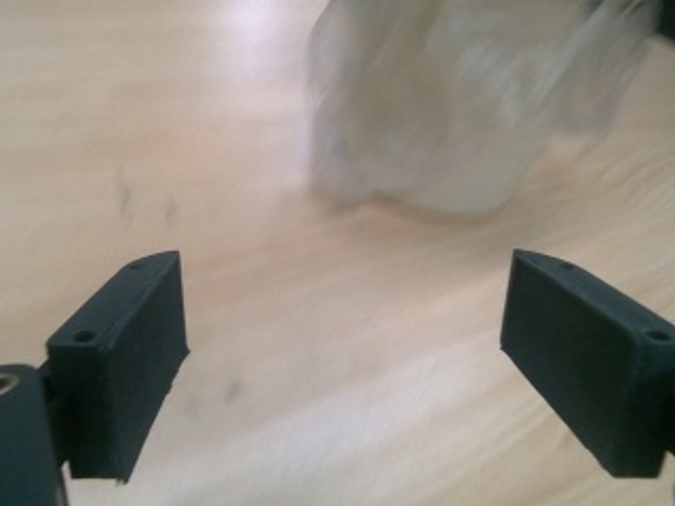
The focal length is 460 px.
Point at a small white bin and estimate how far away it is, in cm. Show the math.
Position in the image: (471, 180)
Endpoints: (315, 108), (614, 108)
Size in the image = 614 - 315 = 299 px
Real size ≈ 14.7 cm
Depth = focal length · real size / size in the image = 460 · 14.7 / 299 = 22.6 cm
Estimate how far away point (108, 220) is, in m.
0.22
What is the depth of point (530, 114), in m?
0.19
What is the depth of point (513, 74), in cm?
18.4
